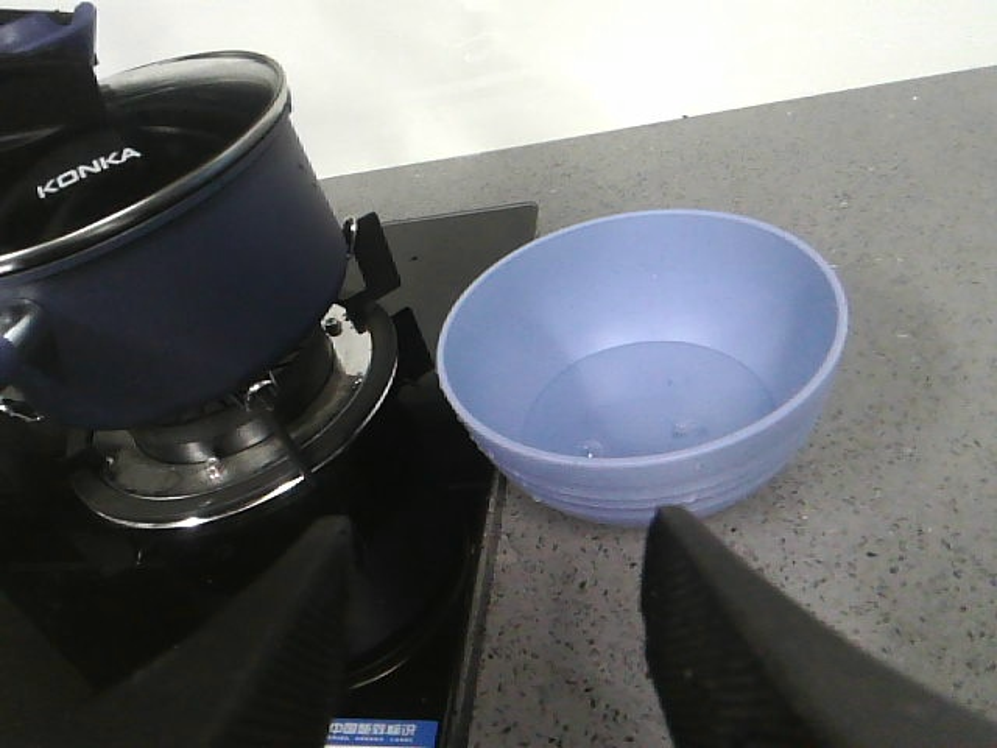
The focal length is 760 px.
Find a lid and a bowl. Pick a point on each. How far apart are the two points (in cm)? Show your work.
Lid: at (133, 159), depth ~ 29.0 cm
Bowl: at (639, 365), depth ~ 35.1 cm
Offset across the image ~ 21.7 cm
Depth offset = 35.1 - 29.0 = 6.1 cm
Distance = sqrt(offset across the image**2 + depth offset**2) = sqrt(21.7**2 + 6.1**2) = 22.5 cm
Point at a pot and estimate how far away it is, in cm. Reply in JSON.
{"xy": [175, 245], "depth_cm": 28.2}
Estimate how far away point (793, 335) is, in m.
0.30
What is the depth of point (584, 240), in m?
0.35
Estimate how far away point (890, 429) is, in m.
0.31
